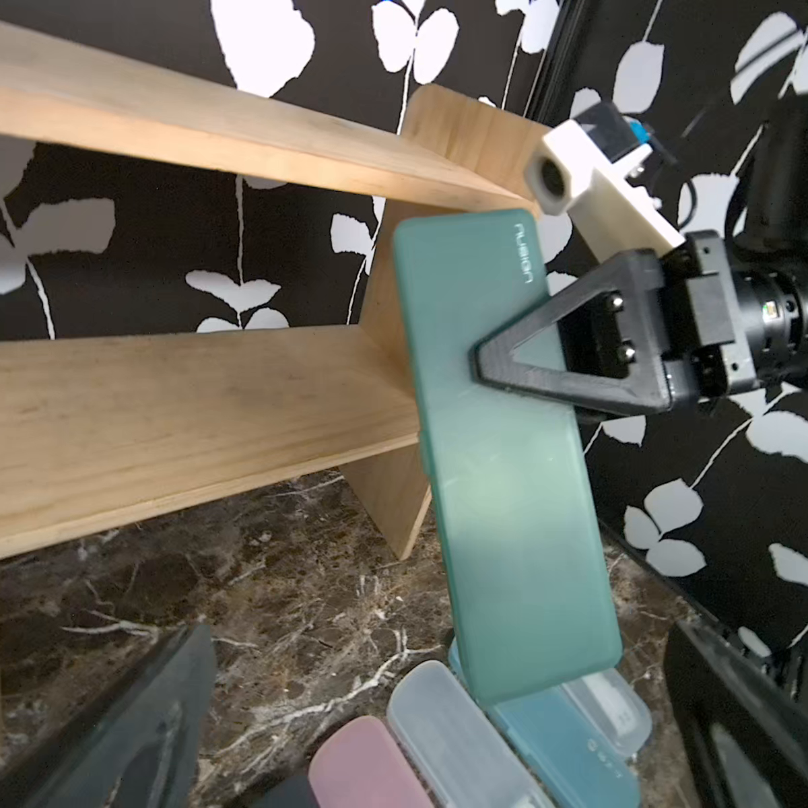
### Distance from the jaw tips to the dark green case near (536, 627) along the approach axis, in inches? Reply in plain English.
Moving straight along its axis, the tool tip reaches the level of the dark green case near (536, 627) after 2.5 in.

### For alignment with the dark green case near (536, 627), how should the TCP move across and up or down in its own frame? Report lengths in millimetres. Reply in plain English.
The alignment correction needed for the dark green case near (536, 627) in the gripper frame is 37 mm to the right and 76 mm down.

